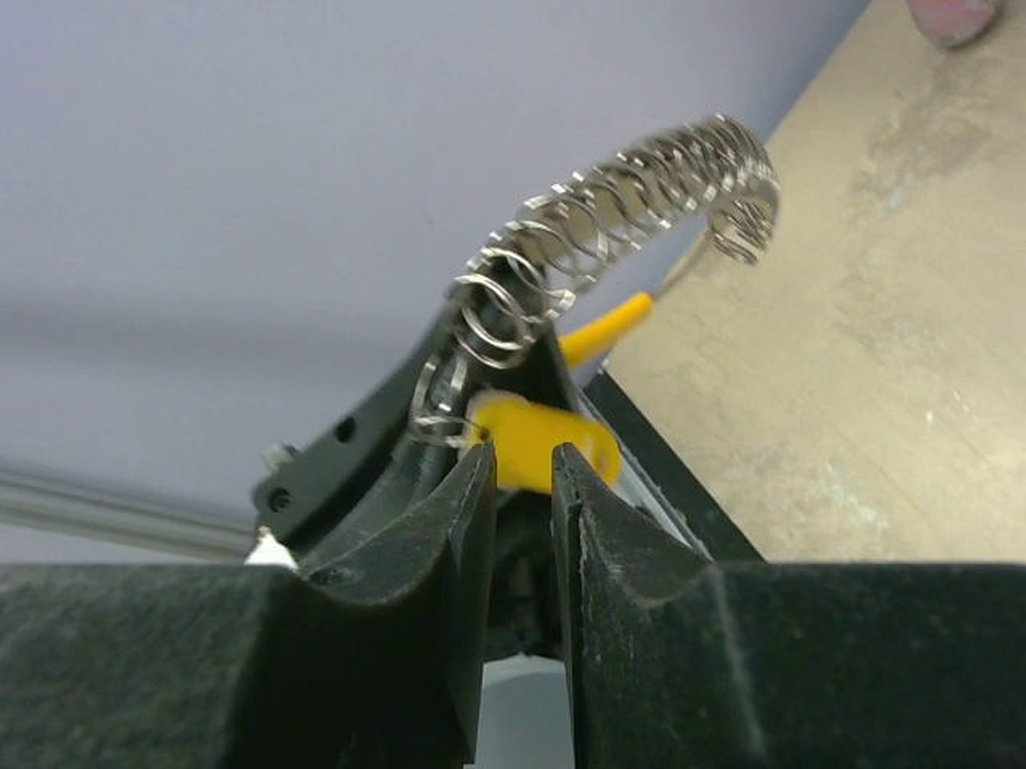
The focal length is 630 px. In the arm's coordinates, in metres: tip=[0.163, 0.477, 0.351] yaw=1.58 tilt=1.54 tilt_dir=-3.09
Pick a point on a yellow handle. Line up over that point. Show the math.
Yellow handle: pixel (585, 343)
Spot straight below the gripper: (1010, 664)
Error right in the image ~ -0.017 m
Error up in the image ~ 0.072 m
Image right, in the arm's axes = (cos(yaw), sin(yaw)) = (cos(1.58), sin(1.58)) = (-0.009, 1.000)
Image up, in the arm's axes = (-sin(yaw), cos(yaw)) = (-1.000, -0.009)
Move = error right * image right + error up * image up = -0.017 * (-0.009, 1.000) + 0.072 * (-1.000, -0.009) = (-0.072, -0.018) m
Target = tip + move = (0.163, 0.477) + (-0.072, -0.018) = (0.091, 0.459) m
Length of the move = sqrt((-0.072)**2 + (-0.018)**2) = 0.074 m
Lined up to begin with (within 0.02 m)? 0.074 >= 0.02, so no
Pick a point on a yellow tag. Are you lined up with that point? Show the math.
Yellow tag: pixel (525, 431)
Spot straight below the gripper: (1010, 664)
Error right in the image ~ -0.011 m
Error up in the image ~ 0.017 m
Image right, in the arm's axes = (cos(yaw), sin(yaw)) = (cos(1.58), sin(1.58)) = (-0.009, 1.000)
Image up, in the arm's axes = (-sin(yaw), cos(yaw)) = (-1.000, -0.009)
Move = error right * image right + error up * image up = -0.011 * (-0.009, 1.000) + 0.017 * (-1.000, -0.009) = (-0.017, -0.011) m
Target = tip + move = (0.163, 0.477) + (-0.017, -0.011) = (0.146, 0.466) m
Length of the move = sqrt((-0.017)**2 + (-0.011)**2) = 0.02025 m
Lined up (within 0.02 m)? 0.02025 >= 0.02, so no
